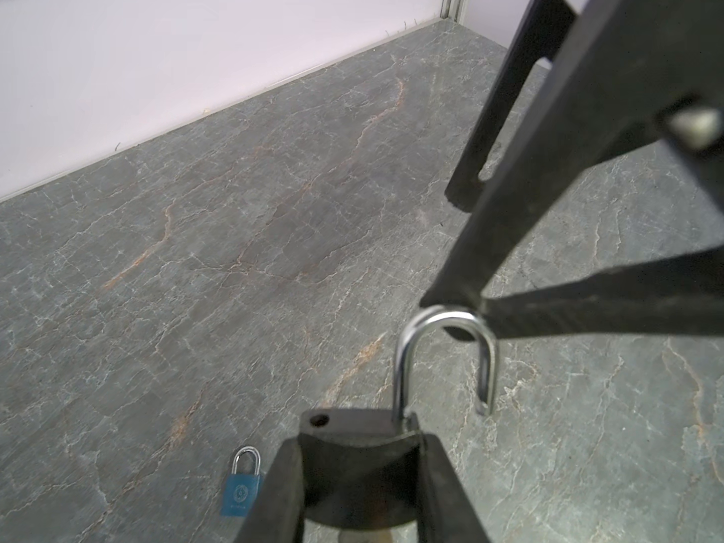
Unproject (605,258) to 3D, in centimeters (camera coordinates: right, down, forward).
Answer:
(25.9, -1.3, 36.8)

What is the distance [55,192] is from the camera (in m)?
0.405

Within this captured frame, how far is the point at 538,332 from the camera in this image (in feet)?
0.269

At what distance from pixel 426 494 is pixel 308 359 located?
0.774ft

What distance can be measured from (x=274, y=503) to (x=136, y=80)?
0.542 m

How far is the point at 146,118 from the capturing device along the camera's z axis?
18.42 inches

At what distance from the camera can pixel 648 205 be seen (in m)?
0.409

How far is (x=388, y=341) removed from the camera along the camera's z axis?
12.35 inches

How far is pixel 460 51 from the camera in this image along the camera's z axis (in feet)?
1.951

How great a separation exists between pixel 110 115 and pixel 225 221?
0.236 metres

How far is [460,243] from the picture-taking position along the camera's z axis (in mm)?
78

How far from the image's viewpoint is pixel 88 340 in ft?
1.012

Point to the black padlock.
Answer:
[351,425]

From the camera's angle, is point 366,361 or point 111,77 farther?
point 111,77

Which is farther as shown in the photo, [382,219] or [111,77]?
[111,77]

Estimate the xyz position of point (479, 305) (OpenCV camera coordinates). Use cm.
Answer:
(2.9, 0.8, 8.6)

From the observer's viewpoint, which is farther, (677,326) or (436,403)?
(436,403)

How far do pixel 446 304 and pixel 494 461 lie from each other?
0.232 meters
